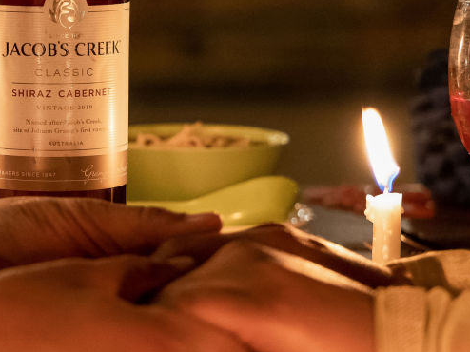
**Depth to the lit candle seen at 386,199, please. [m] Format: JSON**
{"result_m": 0.950}

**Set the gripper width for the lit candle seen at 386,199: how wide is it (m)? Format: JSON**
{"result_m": 0.017}

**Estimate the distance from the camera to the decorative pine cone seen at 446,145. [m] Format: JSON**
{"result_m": 1.239}

